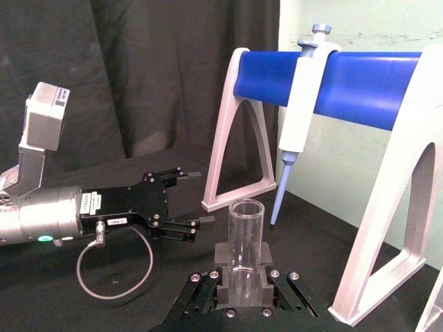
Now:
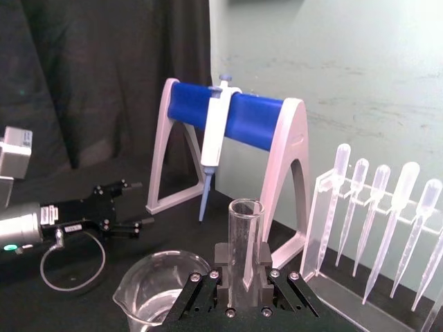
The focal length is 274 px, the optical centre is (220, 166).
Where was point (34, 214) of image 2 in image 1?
[73, 200]
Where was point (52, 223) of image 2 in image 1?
[93, 213]
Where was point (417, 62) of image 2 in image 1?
out of view
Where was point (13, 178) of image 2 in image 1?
[44, 150]
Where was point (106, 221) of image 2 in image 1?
[156, 216]
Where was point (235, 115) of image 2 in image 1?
[332, 83]
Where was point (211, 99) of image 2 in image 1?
[300, 59]
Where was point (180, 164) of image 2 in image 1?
[238, 160]
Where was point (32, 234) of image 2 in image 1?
[69, 225]
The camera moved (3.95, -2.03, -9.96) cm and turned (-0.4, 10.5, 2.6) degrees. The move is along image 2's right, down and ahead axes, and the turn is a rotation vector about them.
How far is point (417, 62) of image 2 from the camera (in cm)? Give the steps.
Match in image 1: out of view, so can't triangulate
Estimated depth ≈ 55.7 cm
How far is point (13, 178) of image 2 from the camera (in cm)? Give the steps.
Match in image 1: (44, 150)
Lens distortion: small
With the camera's turn undone = (44, 150) rotated by (0.4, -10.5, -2.6) degrees = (-38, 156)
Disparity in x = -38 − 13 = -51 px
Pixels from centre = -38 − 220 = -258 px
Depth = (focal length × move right − pixels from centre × move ahead) ÷ disparity = (274 × 3.95 − (-258) × (-9.96)) ÷ (-51) = (1082.3 − 2569.68) ÷ (-51) = -1487.38 ÷ (-51) = 29.2 cm
